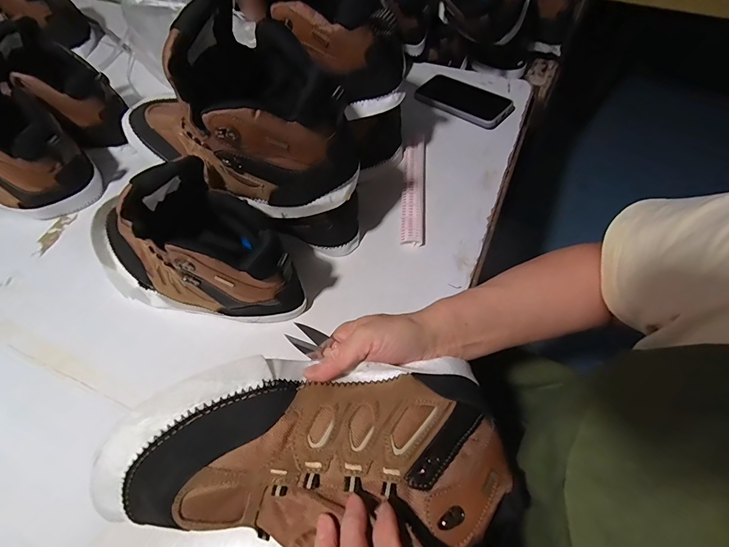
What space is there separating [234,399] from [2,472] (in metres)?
0.32

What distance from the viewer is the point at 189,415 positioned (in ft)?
0.83

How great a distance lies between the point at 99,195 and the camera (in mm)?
578

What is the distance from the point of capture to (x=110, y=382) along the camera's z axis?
0.42 meters

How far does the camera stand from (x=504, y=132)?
62.2cm

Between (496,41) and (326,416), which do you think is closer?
(326,416)

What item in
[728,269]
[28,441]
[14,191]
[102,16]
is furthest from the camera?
[102,16]

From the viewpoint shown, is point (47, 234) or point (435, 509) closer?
point (435, 509)

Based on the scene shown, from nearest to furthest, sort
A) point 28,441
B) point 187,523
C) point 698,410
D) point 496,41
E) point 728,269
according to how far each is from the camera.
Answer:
point 698,410
point 728,269
point 187,523
point 28,441
point 496,41

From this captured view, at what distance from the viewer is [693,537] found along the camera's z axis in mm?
163

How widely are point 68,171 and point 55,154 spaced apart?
0.03 metres

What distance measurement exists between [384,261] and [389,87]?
0.21m

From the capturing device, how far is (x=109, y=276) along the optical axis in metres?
0.47

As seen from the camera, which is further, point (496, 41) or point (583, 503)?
point (496, 41)

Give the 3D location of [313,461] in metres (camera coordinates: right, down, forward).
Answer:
(-0.034, 0.126, 0.255)

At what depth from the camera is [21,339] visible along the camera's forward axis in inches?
17.67

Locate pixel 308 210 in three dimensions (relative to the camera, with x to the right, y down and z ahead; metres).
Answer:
(-0.061, -0.069, 0.415)

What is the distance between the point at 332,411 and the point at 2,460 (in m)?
0.37

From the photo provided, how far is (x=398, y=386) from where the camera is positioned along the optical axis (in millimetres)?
282

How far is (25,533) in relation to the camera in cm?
35.3

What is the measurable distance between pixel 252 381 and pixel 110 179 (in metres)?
0.52

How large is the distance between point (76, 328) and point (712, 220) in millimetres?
621

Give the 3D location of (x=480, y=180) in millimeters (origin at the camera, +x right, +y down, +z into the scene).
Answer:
(175, -141, 572)
